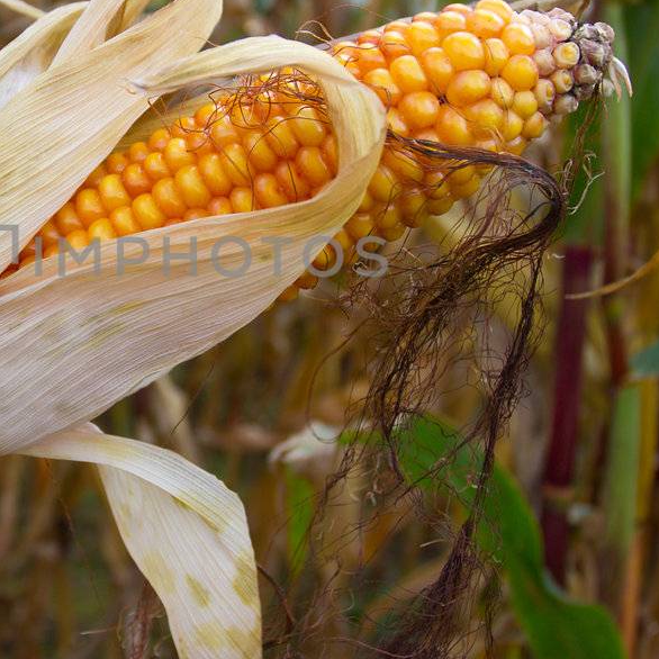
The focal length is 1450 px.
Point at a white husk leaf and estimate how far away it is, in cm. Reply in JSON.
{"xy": [52, 113], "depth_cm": 34.4}
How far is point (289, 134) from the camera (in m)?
0.344
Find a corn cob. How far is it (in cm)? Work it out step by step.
Location: (296, 137)
Edge pixels: (21, 256), (610, 46)
Span in pixels = sqrt((610 - 21)^2 + (256 - 46)^2) = 625 px
Actual span ≈ 14.7 cm
Depth = focal length * actual span / span in pixels = 1450 * 14.7 / 625 = 34.1 cm
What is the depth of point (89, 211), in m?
0.352
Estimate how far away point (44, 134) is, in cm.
34.2
